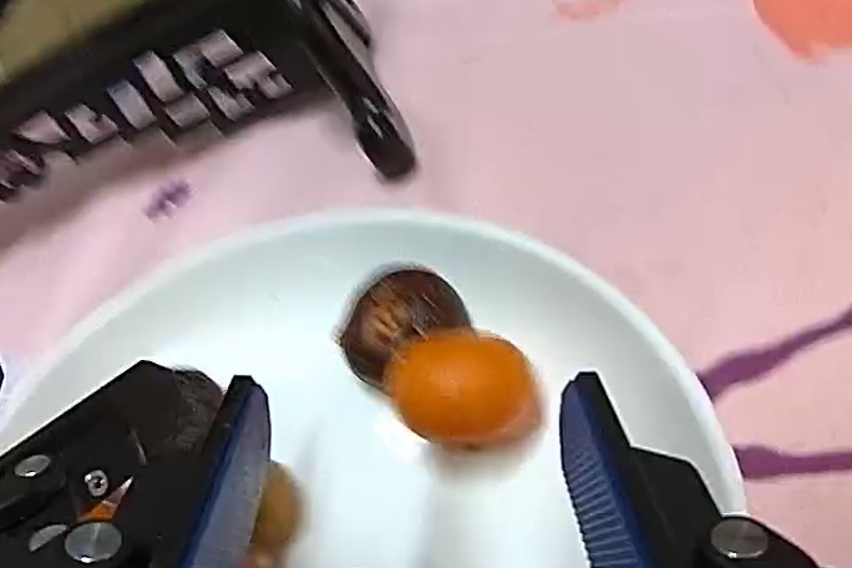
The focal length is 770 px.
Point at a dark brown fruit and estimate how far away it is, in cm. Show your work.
Pixel: (401, 317)
Endpoints: (346, 359), (448, 283)
Size in the image = √((448 − 346)² + (359 − 283)²) = 127 px
Real size ≈ 3.9 cm
Depth = focal length × real size / size in the image = 770 × 3.9 / 127 = 23.6 cm
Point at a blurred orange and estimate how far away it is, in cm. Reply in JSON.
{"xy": [463, 385], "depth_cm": 19.4}
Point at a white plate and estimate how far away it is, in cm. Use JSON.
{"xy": [308, 248], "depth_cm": 26.4}
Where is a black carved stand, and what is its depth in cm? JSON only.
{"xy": [133, 99], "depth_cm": 36.2}
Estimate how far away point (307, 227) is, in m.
0.265
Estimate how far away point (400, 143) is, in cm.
31.8
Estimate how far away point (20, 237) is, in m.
0.401
